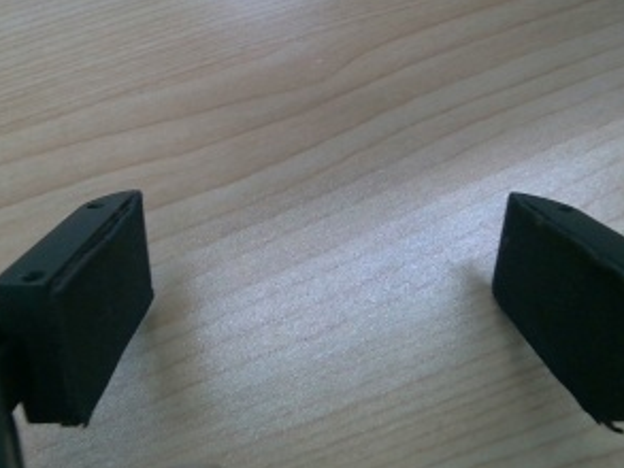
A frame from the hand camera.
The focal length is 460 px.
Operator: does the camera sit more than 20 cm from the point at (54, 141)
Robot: No
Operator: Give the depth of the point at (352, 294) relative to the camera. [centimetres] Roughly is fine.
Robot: About 11 cm
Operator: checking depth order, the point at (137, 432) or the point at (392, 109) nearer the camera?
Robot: The point at (137, 432)
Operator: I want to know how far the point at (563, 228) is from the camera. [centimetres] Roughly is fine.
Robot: About 8 cm
